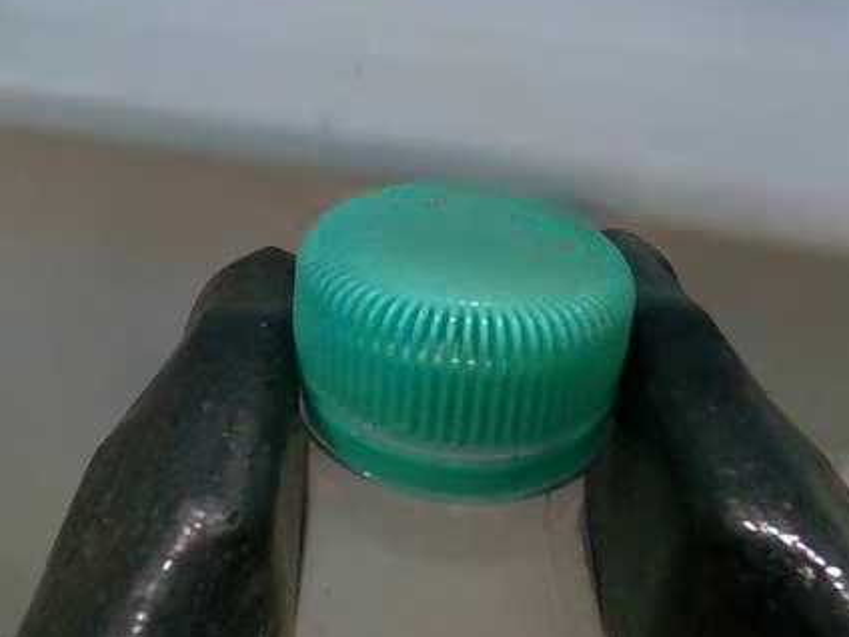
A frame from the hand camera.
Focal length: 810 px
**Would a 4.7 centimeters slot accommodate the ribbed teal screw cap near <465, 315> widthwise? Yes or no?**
Yes

